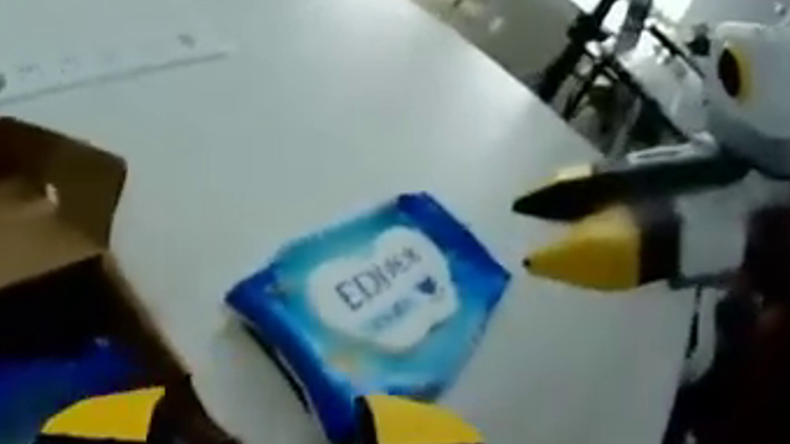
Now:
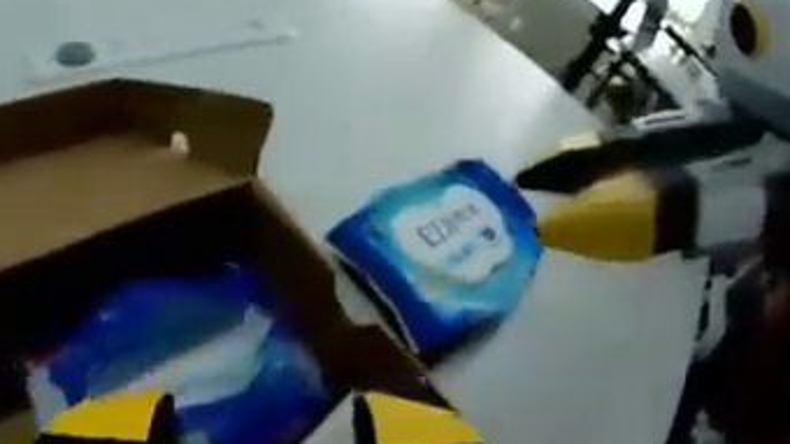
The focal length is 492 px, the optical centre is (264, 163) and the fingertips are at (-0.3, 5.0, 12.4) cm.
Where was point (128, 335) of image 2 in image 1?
out of view
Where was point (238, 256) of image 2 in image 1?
[108, 331]
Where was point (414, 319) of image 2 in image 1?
[323, 400]
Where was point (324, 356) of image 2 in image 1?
out of view
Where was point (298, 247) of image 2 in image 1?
[150, 336]
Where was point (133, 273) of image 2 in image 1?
out of view
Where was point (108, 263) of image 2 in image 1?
out of view
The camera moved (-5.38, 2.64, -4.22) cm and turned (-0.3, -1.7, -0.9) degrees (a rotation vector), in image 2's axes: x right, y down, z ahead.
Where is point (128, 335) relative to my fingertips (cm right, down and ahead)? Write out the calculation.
Match in image 1: out of view, so can't triangulate
Depth by eye ≈ 20.2 cm
Right of the camera ≈ -6.0 cm
Down from the camera ≈ 7.6 cm
Offset = (right, down, depth) − fingertips = (-6.0, 7.6, 20.2) − (-0.3, 5.0, 12.4) = (-5.7, 2.6, 7.8) cm
Between the fingers? no
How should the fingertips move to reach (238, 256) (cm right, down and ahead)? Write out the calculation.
Match in image 1: (108, 331)
Lens distortion: too large to triangulate
Depth by eye ≈ 25.3 cm
Right of the camera = (x − centre x) × depth / focal length = (238 − 264) × 25.3 / 492 = -1.3 cm
Down from the camera = (y − centre y) × depth / focal length = (256 − 163) × 25.3 / 492 = 4.8 cm
Offset = (right, down, depth) − fingertips = (-1.3, 4.8, 25.3) − (-0.3, 5.0, 12.4) = (-1.0, -0.2, 12.9) cm
Between the fingers? no
